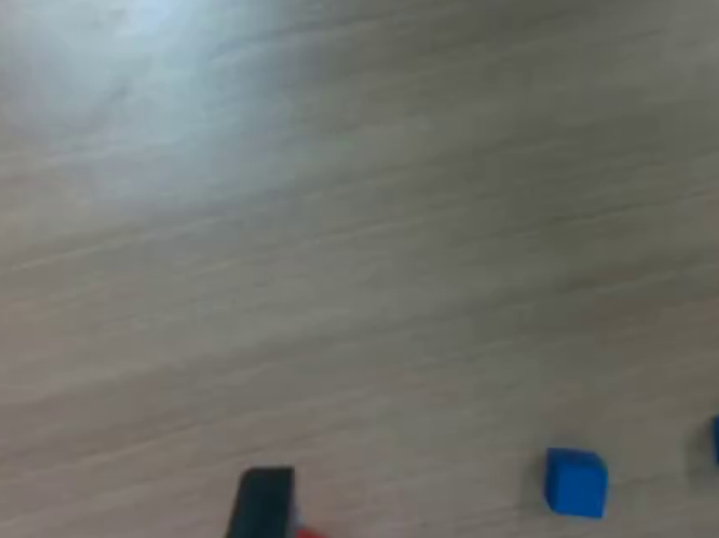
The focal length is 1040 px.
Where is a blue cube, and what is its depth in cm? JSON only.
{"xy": [575, 487], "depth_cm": 52.7}
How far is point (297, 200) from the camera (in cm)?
53.7
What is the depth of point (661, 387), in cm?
55.2
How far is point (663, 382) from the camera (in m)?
0.552
